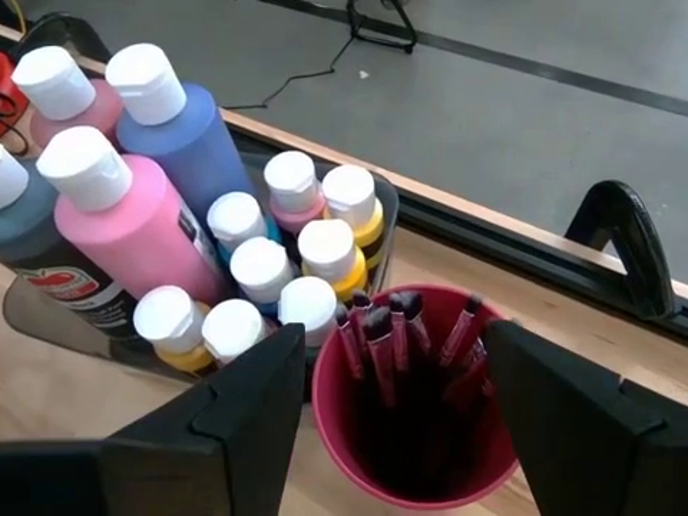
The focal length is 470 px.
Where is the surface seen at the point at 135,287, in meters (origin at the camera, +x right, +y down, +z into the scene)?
(-0.102, 0.014, 0.231)

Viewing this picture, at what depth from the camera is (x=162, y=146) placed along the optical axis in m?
0.218

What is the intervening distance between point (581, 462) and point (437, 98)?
167.9cm

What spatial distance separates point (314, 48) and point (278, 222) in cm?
177.4

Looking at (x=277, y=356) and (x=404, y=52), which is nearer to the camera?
(x=277, y=356)

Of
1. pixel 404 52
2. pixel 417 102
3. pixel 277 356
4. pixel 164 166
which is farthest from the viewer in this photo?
pixel 404 52

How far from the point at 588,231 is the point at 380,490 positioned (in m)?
0.257

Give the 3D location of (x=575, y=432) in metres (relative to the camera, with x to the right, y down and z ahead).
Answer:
(0.036, 0.027, 0.070)

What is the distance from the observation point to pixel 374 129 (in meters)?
1.571

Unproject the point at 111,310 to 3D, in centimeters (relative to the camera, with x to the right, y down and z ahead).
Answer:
(-13.2, 3.0, 26.6)

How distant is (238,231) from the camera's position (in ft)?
0.771

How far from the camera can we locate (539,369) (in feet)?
0.261

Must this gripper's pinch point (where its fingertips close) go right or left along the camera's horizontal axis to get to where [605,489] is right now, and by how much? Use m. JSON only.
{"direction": "right", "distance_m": 0.022}

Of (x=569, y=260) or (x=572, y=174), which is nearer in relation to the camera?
(x=569, y=260)

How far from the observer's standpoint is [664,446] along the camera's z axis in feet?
0.173

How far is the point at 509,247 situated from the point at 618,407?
26.1 centimetres

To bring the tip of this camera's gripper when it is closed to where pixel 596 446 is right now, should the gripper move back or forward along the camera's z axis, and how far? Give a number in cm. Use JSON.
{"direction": "back", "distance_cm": 4.4}

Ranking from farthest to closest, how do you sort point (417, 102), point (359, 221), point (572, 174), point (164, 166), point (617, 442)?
1. point (417, 102)
2. point (572, 174)
3. point (359, 221)
4. point (164, 166)
5. point (617, 442)

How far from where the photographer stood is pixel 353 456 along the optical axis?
0.175 metres

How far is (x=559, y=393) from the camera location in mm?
73

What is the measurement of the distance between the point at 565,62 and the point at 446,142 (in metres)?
0.586

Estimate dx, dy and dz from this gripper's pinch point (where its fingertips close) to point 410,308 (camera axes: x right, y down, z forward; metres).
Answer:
(0.011, 0.001, 0.071)

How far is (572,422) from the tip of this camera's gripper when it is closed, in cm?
4.4

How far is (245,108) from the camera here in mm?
1705

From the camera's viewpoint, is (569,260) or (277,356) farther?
(569,260)

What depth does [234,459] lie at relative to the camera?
62 mm

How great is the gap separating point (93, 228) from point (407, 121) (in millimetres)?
1485
